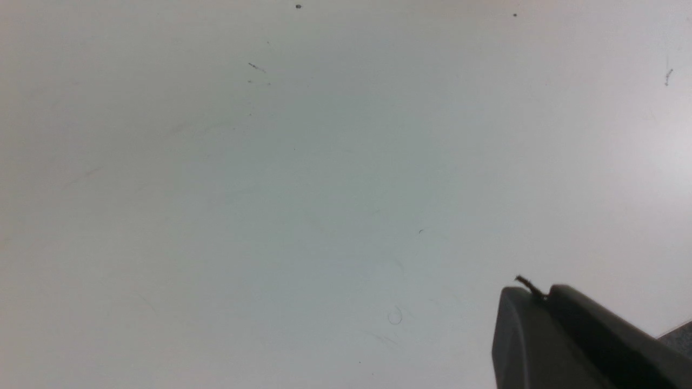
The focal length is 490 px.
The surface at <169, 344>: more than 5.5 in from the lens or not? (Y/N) Y
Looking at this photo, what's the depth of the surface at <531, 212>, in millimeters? 376 mm
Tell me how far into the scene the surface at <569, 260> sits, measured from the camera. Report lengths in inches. 14.6 in
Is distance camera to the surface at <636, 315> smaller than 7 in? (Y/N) N
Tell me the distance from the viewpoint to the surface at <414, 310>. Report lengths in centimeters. 35.4 cm
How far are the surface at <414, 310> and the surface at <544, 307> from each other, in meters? 0.257 m
